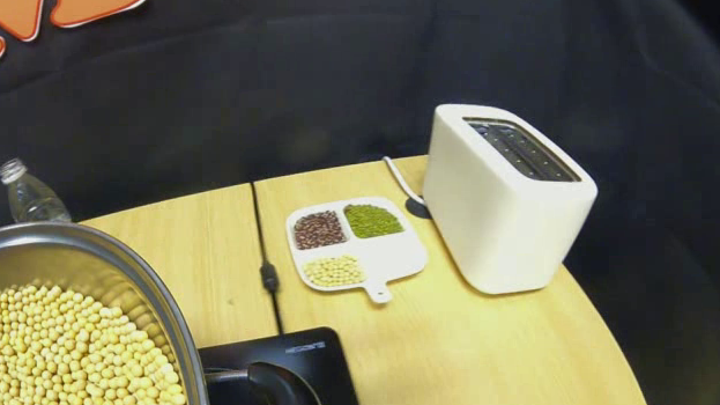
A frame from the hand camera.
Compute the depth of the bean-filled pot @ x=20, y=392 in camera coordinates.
about 0.108m
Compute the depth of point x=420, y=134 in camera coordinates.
about 0.738m
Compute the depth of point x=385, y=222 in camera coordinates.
about 0.485m
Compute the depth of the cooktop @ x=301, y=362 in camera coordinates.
about 0.276m
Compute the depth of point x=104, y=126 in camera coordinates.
about 0.520m
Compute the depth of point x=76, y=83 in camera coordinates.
about 0.455m
